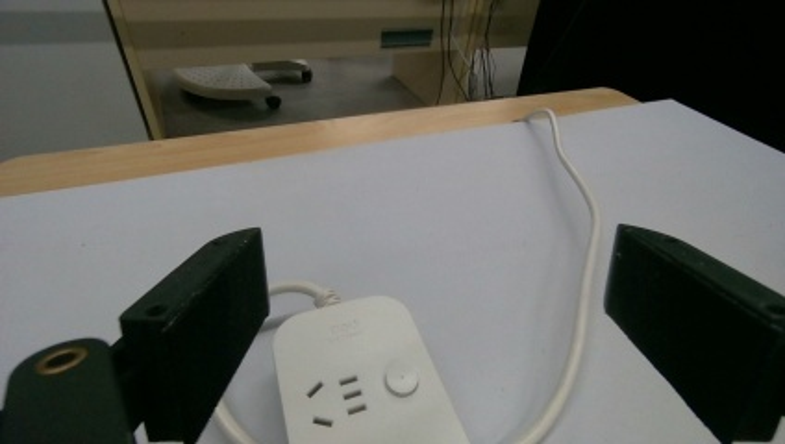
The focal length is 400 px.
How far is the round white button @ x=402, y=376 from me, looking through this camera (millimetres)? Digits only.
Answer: 174
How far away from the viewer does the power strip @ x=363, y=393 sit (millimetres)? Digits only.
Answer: 169
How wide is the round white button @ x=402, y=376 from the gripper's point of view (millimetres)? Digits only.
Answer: 14
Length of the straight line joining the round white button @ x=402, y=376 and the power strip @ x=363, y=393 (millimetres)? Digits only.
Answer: 18
